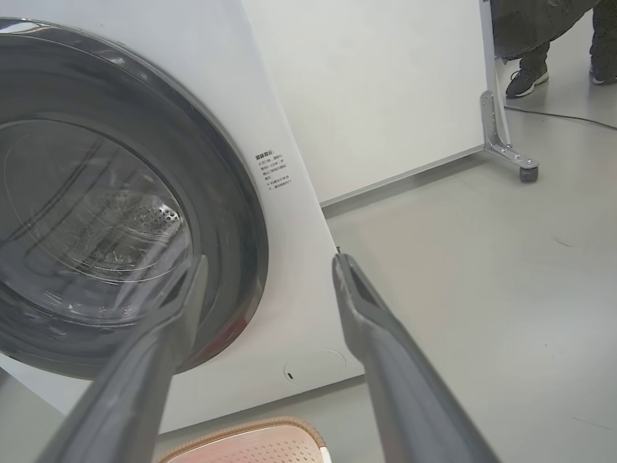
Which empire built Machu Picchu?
The Inca Empire built Machu Picchu.
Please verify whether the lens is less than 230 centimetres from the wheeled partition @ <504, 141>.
Yes.
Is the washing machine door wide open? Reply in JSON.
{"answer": "no"}
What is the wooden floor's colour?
It's grey, and doesn't look wooden.
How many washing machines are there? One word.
One
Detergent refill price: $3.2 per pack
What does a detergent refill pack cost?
$3.2 per pack
